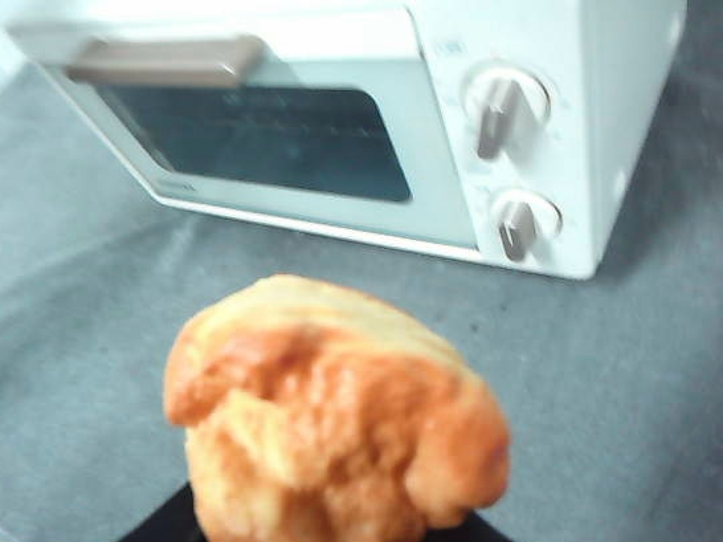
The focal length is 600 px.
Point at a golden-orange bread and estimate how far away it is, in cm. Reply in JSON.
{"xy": [333, 444], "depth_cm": 7.6}
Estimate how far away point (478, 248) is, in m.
0.355
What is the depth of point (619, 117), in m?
0.283
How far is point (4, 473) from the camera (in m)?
0.467
